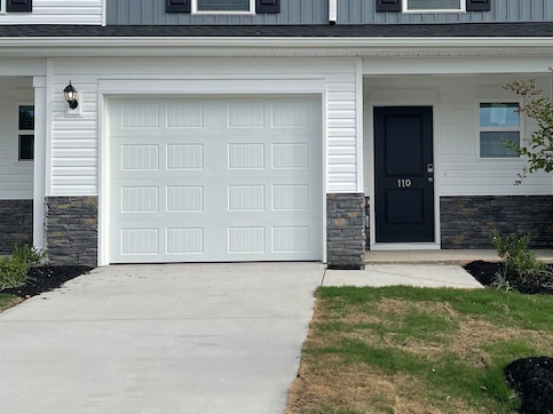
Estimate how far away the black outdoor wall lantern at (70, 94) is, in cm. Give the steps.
Edge pixels: (69, 81), (73, 110)
True size ≈ 38.8 cm
Size in the image = √((73 - 69)² + (110 - 81)²) = 29 px
Focal length ≈ 650 px
Distance from the camera = focal length · true size / size in the image = 650 · 38.8 / 29 = 869.7 cm
